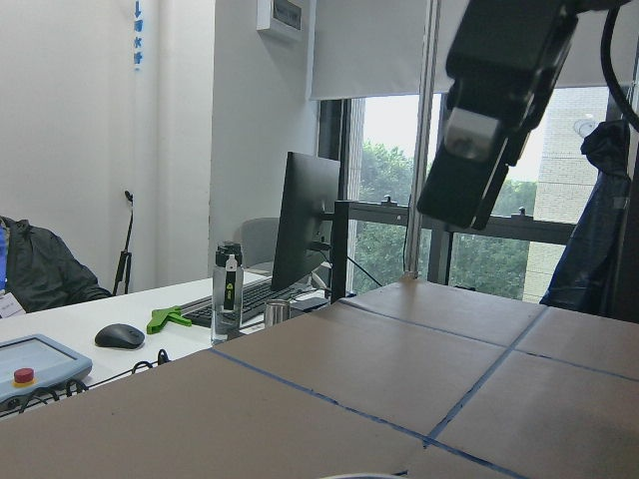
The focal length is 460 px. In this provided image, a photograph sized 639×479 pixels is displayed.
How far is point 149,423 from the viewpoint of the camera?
0.552m

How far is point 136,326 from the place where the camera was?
3.774 feet

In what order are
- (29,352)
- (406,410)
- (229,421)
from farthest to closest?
(29,352) → (406,410) → (229,421)

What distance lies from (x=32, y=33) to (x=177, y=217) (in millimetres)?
1110

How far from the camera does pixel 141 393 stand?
2.035 ft

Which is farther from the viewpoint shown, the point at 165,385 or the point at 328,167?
the point at 328,167

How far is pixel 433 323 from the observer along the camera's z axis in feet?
3.270

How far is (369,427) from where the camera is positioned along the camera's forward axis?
1.876ft

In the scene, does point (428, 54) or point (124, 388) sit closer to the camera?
point (124, 388)

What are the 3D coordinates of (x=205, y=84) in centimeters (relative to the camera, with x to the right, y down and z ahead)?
(-57.2, -78.7, 231.4)

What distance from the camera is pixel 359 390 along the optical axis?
2.198 ft

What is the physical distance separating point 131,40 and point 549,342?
2.607 m

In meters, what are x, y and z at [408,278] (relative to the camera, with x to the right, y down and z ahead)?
(0.265, 0.110, 1.386)

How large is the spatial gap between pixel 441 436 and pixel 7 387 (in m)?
0.686

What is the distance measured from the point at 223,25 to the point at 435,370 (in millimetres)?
2135

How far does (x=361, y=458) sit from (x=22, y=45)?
2540 millimetres

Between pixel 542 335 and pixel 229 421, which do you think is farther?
pixel 542 335

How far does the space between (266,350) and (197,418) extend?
0.236 meters

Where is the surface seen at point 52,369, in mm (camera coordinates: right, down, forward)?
(-482, 230, 834)

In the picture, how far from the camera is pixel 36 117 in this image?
2300 mm

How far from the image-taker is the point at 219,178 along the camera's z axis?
2.413 m

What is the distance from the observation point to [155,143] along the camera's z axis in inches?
98.71

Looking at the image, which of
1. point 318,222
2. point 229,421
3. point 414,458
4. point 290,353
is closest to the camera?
point 414,458
